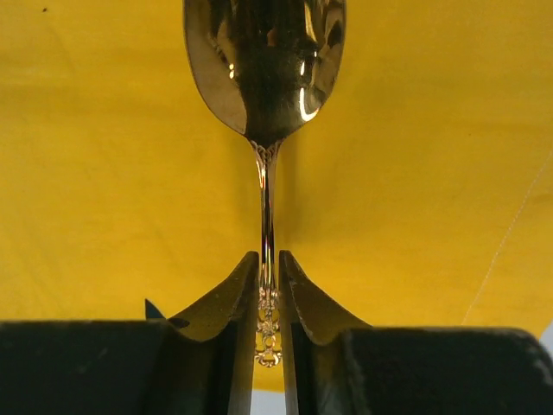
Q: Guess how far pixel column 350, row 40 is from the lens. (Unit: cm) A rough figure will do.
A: Pixel column 350, row 40 sits about 11 cm away.
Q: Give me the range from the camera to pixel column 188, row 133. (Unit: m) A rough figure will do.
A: That's 0.14 m.
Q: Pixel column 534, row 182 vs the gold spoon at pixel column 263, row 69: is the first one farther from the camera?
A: Yes
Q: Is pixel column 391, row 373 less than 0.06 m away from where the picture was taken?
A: Yes
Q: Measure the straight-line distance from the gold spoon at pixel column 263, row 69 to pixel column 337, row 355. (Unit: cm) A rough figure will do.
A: I get 8 cm.
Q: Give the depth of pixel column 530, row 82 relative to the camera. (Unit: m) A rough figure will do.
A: Depth: 0.11 m.
